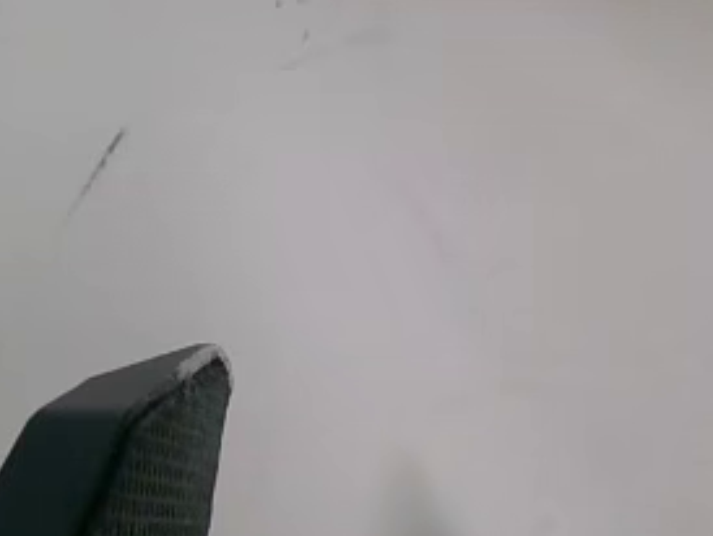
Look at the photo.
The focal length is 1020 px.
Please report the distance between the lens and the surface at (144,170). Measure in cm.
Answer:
18.5cm
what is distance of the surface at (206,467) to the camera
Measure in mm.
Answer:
101mm
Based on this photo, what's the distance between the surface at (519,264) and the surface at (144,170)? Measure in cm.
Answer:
7.4cm
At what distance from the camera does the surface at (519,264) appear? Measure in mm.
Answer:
146mm
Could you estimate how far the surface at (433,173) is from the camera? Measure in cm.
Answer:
16.1cm
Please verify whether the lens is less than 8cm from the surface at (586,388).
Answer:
no
